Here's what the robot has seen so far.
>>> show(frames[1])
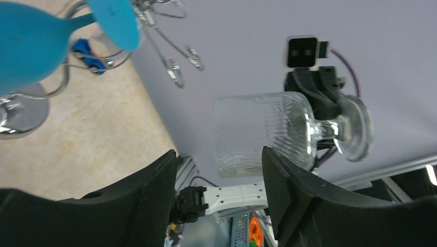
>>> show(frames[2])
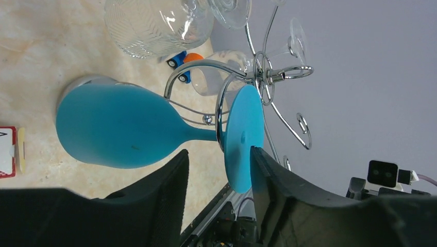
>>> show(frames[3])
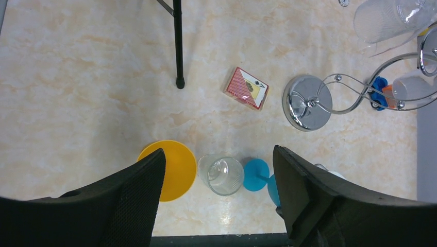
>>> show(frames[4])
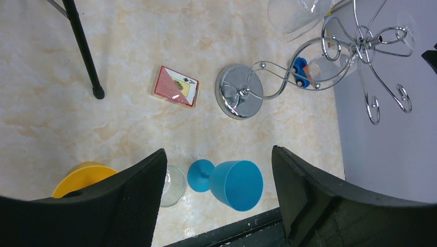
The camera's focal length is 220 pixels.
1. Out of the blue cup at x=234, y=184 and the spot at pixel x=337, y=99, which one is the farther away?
the spot at pixel x=337, y=99
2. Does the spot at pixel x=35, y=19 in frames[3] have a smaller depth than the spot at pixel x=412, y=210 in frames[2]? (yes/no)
no
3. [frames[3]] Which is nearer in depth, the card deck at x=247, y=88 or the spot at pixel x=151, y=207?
the spot at pixel x=151, y=207
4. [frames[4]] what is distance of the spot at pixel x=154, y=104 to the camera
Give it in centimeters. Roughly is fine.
about 48 cm
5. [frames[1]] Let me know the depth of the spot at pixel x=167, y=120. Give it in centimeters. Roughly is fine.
about 91 cm
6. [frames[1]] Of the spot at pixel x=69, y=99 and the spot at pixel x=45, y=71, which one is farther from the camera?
the spot at pixel x=69, y=99
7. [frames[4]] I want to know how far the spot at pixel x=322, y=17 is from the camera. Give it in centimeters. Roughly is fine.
about 32 cm
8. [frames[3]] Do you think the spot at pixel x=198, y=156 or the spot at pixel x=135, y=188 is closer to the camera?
the spot at pixel x=135, y=188
